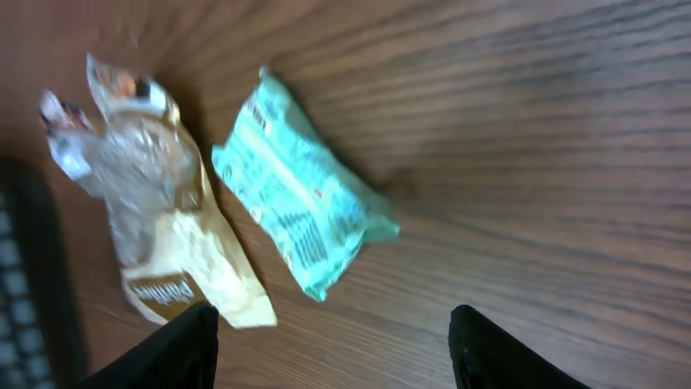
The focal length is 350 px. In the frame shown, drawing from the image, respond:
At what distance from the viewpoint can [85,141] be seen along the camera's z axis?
0.239 metres

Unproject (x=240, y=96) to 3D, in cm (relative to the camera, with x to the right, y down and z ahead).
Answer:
(-6.8, -6.4, 23.1)

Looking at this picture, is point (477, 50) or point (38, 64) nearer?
point (477, 50)

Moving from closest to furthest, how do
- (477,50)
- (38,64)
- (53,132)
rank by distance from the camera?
(477,50), (53,132), (38,64)

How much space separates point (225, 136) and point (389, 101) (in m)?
0.124

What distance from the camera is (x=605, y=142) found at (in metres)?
0.143

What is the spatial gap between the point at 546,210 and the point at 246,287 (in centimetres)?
20.1

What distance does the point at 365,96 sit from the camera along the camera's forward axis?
0.189m

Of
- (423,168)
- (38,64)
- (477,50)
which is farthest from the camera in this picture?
(38,64)

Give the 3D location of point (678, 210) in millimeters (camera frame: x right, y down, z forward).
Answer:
(133, 7, 137)

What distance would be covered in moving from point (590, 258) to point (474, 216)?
0.171 ft

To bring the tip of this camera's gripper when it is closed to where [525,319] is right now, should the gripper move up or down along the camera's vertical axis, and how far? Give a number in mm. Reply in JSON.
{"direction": "down", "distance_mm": 29}

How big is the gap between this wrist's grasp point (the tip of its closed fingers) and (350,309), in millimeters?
140

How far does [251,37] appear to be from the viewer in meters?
0.216

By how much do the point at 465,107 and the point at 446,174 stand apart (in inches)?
1.33

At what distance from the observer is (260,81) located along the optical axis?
0.220 metres

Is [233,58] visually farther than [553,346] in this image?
Yes

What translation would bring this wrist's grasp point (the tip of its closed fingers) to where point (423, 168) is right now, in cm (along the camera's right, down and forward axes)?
(4.3, -4.8, 8.8)

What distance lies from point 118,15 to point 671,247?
0.372 metres

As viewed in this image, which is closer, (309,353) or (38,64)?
(309,353)

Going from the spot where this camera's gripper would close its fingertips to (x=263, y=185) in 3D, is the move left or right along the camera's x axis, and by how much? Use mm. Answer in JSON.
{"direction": "left", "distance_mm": 44}

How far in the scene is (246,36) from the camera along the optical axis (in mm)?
218

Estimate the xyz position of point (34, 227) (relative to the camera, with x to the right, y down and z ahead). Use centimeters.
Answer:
(-34.3, 3.8, 38.6)

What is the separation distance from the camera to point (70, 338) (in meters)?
0.440

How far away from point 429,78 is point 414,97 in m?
0.012

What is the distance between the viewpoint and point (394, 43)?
0.176 m

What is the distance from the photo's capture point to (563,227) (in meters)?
0.158
